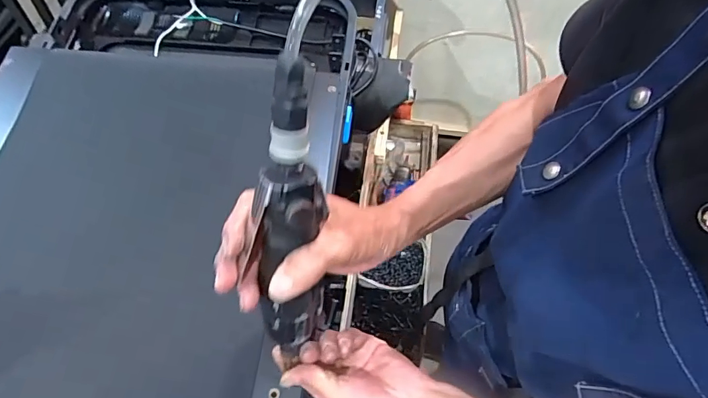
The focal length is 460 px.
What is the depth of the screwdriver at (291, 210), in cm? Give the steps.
Edge pixels: (293, 60), (291, 364)
True size across the view: about 21.9 cm
Size in the image = sqrt((293 - 291)^2 + (364 - 60)^2) = 304 px
Depth = focal length * true size / size in the image = 460 * 21.9 / 304 = 33.1 cm
